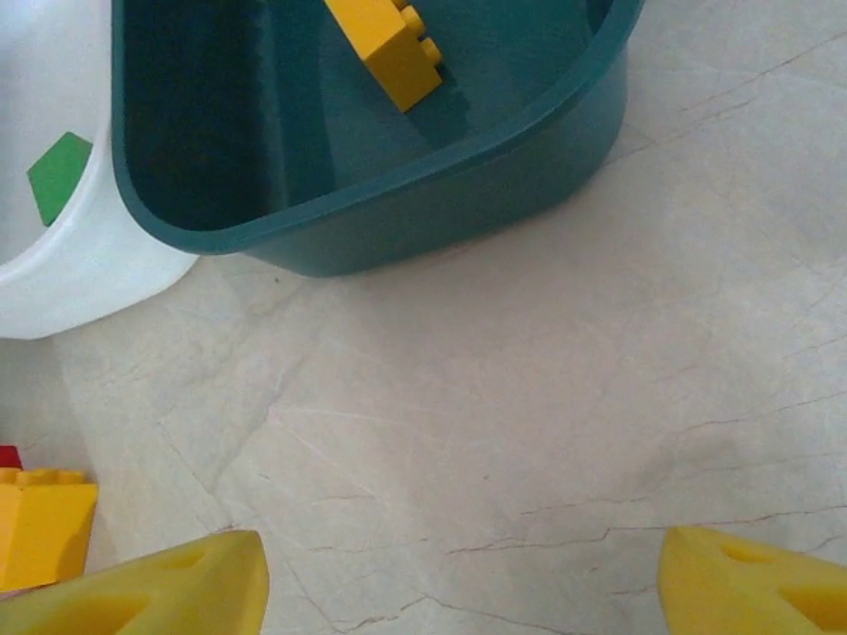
In a photo editor, should I drag the yellow lego brick @ <384, 46> left or right to bring it horizontally closer to the green lego @ <59, 175>?

left

If you crop this photo from the top edge downward, is the yellow lego brick @ <384, 46> the last of the two to be cut away, compared with the green lego @ <59, 175>?

no

Suppose a haze effect is added that grows stronger toward the bottom of the picture; which of the green lego @ <59, 175> or the yellow lego brick @ <384, 46> looks hazier?

the green lego

Turn the picture a quarter turn clockwise: would the green lego @ <59, 175> be above or below the yellow lego brick @ <384, 46>?

above

